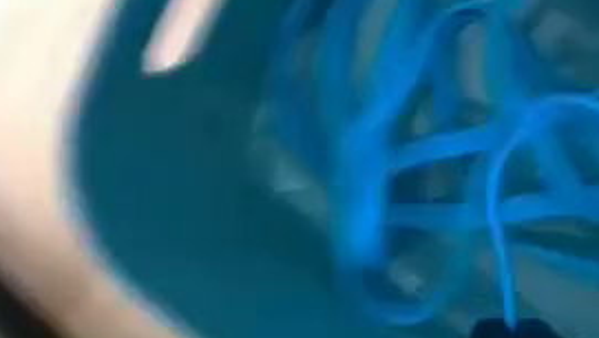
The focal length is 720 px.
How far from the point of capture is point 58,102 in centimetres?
22.2

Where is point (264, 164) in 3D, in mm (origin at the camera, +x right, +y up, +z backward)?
(-8, 1, -189)

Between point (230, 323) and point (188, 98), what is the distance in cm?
5.0

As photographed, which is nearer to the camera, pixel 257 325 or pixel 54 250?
pixel 257 325

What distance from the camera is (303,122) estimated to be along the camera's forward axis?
0.607 ft

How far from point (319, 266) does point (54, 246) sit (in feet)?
0.312

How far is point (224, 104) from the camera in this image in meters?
0.177

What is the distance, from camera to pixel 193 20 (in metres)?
0.200

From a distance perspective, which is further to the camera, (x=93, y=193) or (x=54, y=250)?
(x=54, y=250)

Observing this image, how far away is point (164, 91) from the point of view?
0.521 feet

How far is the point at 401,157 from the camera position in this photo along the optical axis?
0.557 ft

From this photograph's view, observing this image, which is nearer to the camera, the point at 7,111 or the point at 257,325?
the point at 257,325

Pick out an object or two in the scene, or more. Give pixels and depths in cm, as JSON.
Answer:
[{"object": "blue basket", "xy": [204, 275], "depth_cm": 15.9}]

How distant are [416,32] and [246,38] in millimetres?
39

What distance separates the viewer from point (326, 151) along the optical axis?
183mm

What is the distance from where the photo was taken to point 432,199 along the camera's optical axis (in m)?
0.172

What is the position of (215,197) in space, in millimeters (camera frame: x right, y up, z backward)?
(-19, -7, -175)

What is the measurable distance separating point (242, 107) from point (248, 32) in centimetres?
2.0
